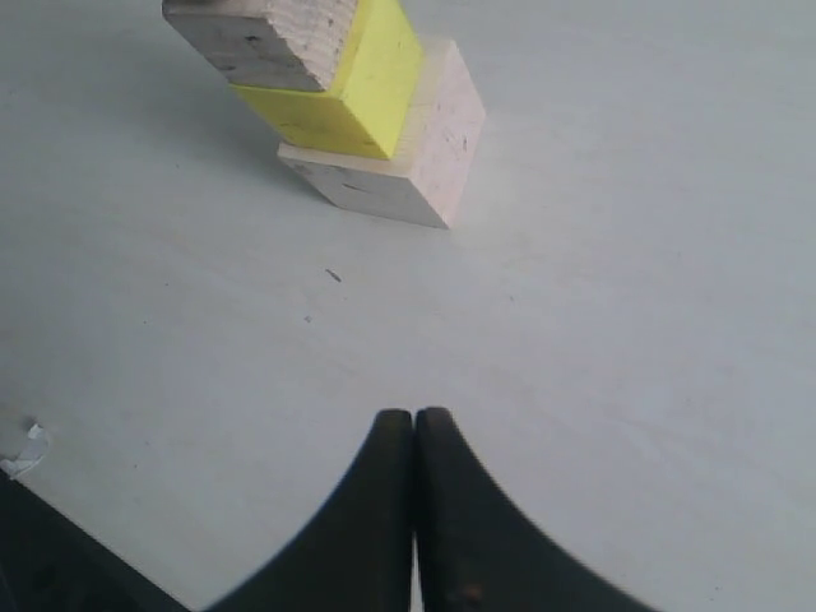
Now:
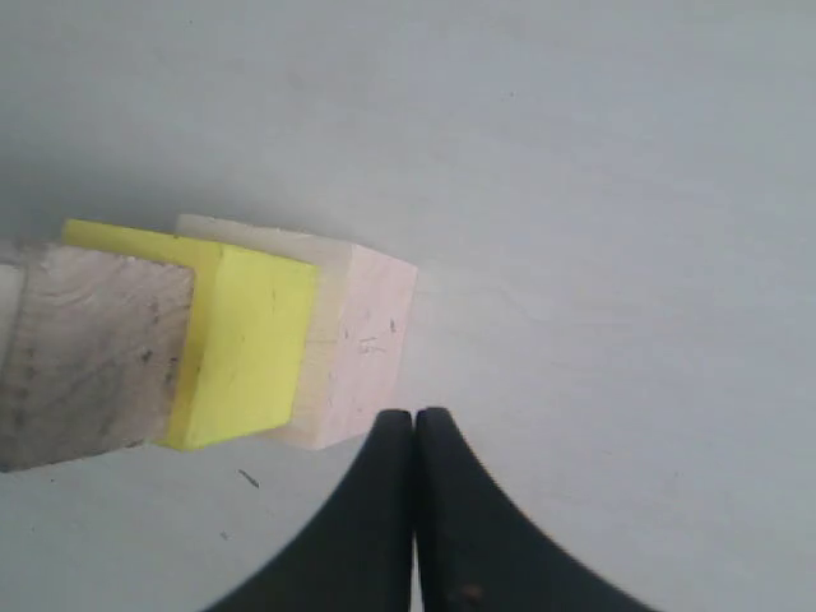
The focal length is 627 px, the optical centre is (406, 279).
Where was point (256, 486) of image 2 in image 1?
[339, 281]
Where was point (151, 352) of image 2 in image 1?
[333, 21]
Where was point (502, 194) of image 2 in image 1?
[558, 60]
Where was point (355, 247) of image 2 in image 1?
[452, 43]
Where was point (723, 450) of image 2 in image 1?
[717, 234]
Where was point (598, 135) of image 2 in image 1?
[635, 17]
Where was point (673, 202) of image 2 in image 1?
[689, 61]
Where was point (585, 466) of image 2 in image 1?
[607, 251]
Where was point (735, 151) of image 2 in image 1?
[736, 25]
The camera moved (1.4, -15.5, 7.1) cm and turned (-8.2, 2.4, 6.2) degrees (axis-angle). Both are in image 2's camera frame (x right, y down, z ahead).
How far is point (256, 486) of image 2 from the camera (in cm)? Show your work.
In image 1: (339, 281)
Lens distortion: small
With the camera's turn undone = (339, 281) rotated by (8.2, -2.4, -6.2) degrees = (307, 199)
Disparity in y = 199 − 486 = -287 px
Pixels from centre = 199 − 279 = -80 px
Depth = (focal length × move down − pixels from centre × move ahead) ÷ disparity = (627 × (-15.5) − (-80) × 7.1) ÷ (-287) = (-9718.5 − (-568)) ÷ (-287) = -9150.5 ÷ (-287) = 31.9 cm
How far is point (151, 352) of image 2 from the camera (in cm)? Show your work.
In image 1: (333, 21)
Lens distortion: small
With the camera's turn undone = (333, 21) rotated by (8.2, -2.4, -6.2) degrees = (265, -81)
Disparity in y = -81 − 352 = -433 px
Pixels from centre = -81 − 279 = -360 px
Depth = (focal length × move down − pixels from centre × move ahead) ÷ disparity = (627 × (-15.5) − (-360) × 7.1) ÷ (-433) = (-9718.5 − (-2556)) ÷ (-433) = -7162.5 ÷ (-433) = 16.5 cm
